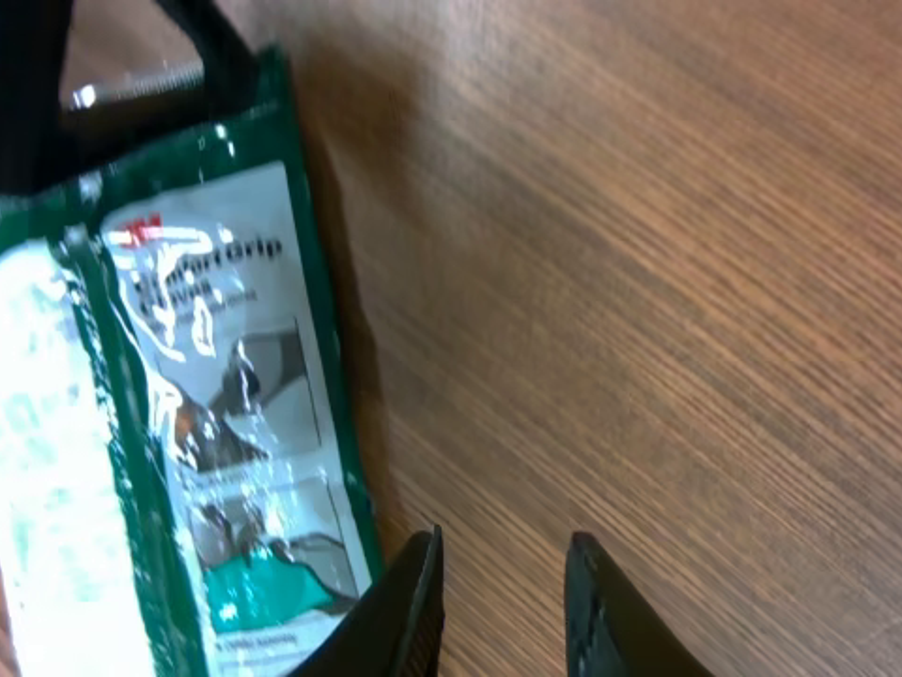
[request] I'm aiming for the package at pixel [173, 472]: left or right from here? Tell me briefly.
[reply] Left, as far as I can tell.
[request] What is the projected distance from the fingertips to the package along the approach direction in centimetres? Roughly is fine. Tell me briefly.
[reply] Roughly 8 cm.
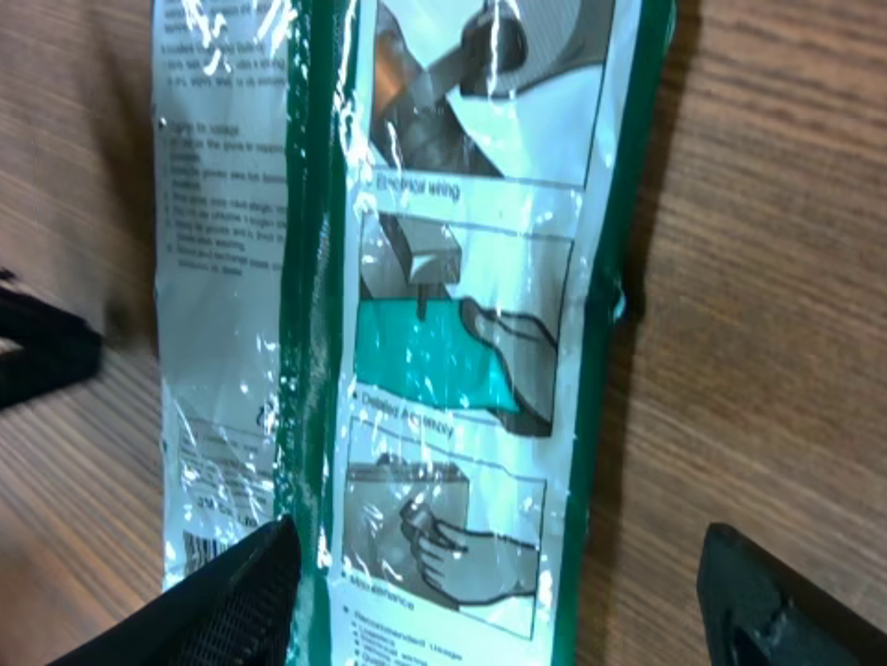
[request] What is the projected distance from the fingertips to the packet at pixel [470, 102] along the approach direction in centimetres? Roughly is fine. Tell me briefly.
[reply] Roughly 4 cm.
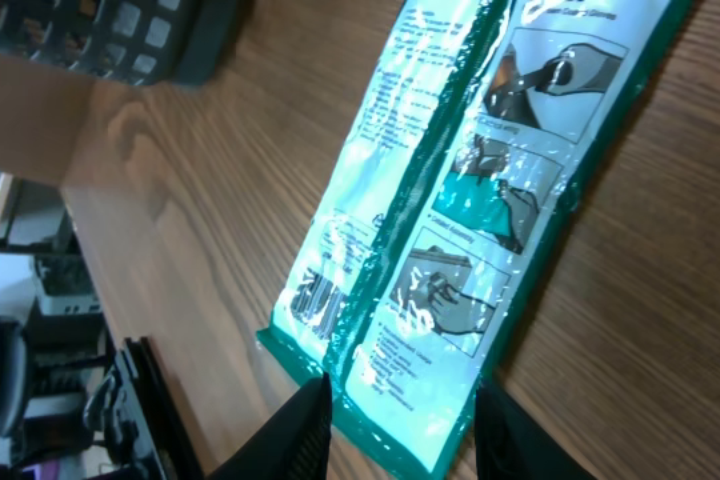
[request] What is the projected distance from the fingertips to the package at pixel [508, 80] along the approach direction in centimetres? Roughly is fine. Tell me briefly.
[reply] Roughly 12 cm.
